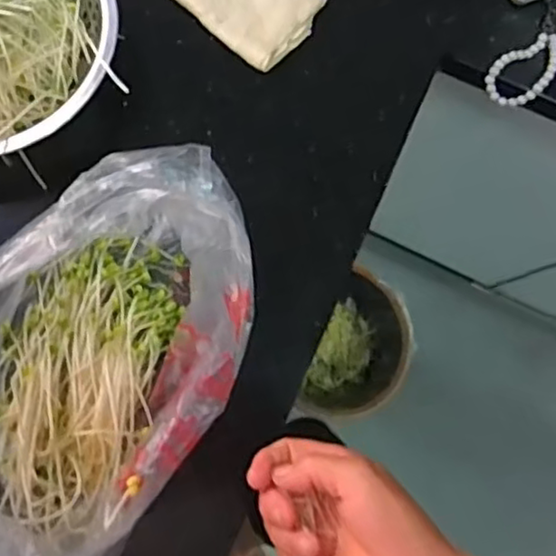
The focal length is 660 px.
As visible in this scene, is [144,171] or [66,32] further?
[66,32]

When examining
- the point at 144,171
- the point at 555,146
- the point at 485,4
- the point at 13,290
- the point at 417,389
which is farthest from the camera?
the point at 417,389

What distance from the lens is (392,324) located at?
1286 millimetres

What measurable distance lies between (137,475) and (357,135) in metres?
0.377

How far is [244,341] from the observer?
0.522 meters

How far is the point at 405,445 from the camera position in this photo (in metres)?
1.571

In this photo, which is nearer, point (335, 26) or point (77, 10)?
point (77, 10)

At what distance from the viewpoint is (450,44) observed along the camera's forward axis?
0.701 meters

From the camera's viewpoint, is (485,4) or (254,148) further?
(485,4)

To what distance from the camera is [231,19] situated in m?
0.657

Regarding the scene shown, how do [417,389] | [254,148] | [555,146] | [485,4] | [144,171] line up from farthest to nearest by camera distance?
1. [417,389]
2. [555,146]
3. [485,4]
4. [254,148]
5. [144,171]

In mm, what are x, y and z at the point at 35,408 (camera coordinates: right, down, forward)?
(-197, 104, 540)

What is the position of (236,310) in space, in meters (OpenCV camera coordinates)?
(-0.033, 0.022, 0.505)

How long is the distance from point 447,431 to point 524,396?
0.579 feet

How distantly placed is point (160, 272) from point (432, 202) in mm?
1185

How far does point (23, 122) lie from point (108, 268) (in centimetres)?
15.7

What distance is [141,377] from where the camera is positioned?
57.0 centimetres

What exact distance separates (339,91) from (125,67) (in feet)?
0.738

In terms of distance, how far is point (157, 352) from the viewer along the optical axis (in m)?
0.578

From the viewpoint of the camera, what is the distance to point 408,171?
1674 millimetres

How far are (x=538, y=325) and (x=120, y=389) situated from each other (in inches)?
45.06

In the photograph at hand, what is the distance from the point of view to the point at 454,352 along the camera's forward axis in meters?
1.521

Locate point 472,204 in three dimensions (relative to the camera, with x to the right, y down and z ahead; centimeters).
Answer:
(44.8, -18.3, 161.1)
